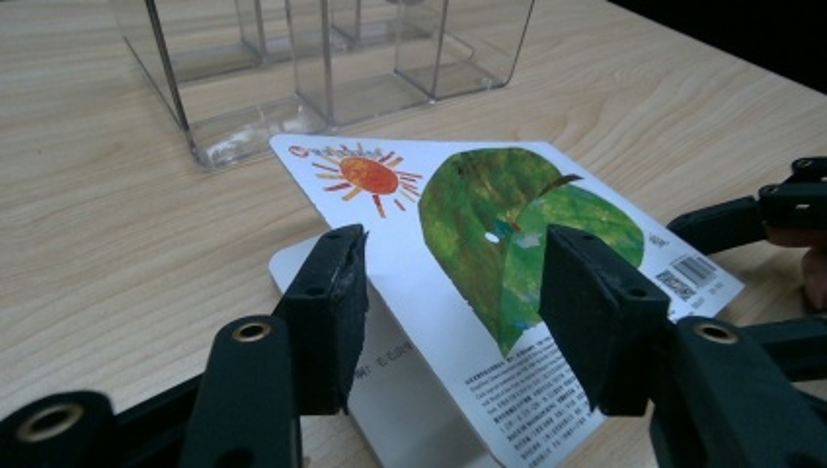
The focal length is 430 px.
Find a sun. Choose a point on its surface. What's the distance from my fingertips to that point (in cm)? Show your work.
Where the fingertips would meet: at (449, 262), depth ≈ 11.4 cm
Sun: at (369, 174), depth ≈ 17.4 cm
Ahead = object depth - fingertip depth = 17.4 - 11.4 = 6.0 cm
Right of the fingertips ≈ -2.8 cm
Down from the fingertips ≈ -3.2 cm
Straight-line distance = √(ahead² + right² + down²) = √(6.0² + (-2.8)² + (-3.2)²) = 7.4 cm
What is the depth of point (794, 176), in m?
0.20
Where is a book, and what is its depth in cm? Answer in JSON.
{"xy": [467, 387], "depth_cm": 9.6}
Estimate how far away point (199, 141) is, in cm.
24.2
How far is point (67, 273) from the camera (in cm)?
18.0
